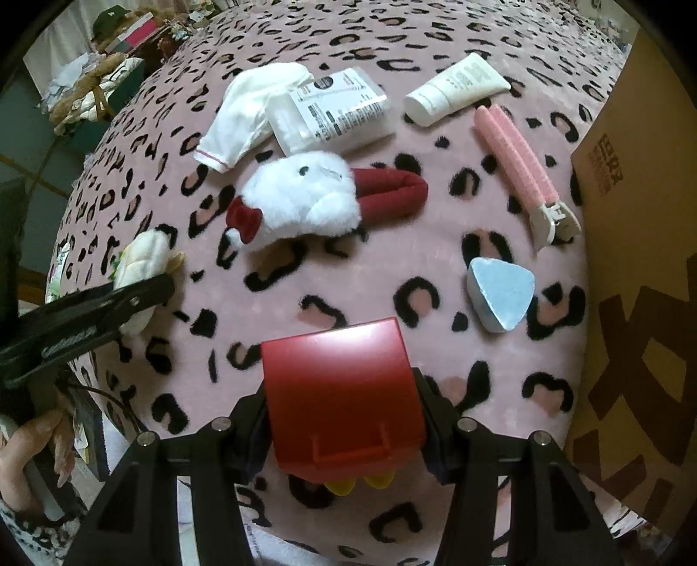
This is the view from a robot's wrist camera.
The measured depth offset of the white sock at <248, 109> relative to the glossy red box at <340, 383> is 8.0 centimeters.
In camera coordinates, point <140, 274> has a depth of 13.8 centimeters.
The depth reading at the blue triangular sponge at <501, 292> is 12.3 centimeters.
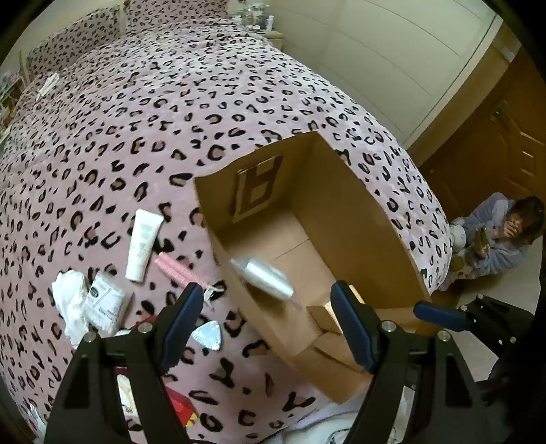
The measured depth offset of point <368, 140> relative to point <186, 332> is 37.7 centimeters.
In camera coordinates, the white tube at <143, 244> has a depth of 26.7 centimeters.
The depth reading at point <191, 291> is 10.3 centimeters.
